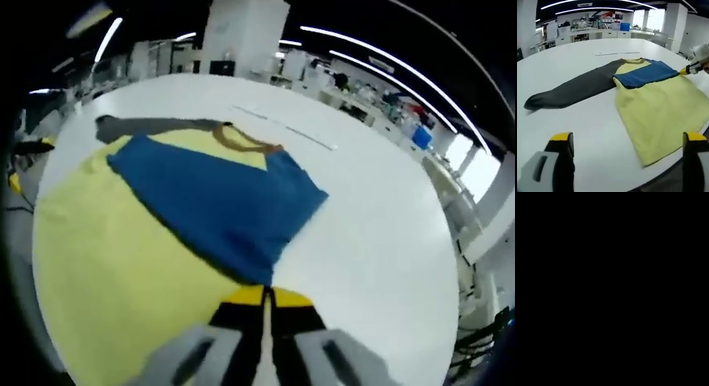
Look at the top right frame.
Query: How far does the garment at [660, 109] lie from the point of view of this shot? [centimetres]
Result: roughly 22.8cm
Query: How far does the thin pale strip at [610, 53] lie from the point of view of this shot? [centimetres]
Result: roughly 55.1cm
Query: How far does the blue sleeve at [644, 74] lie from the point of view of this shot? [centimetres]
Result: roughly 35.1cm
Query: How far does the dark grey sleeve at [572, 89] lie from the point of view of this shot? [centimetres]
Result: roughly 28.7cm
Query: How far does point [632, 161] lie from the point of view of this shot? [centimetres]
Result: roughly 14.2cm
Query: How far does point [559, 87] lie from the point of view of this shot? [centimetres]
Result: roughly 29.5cm
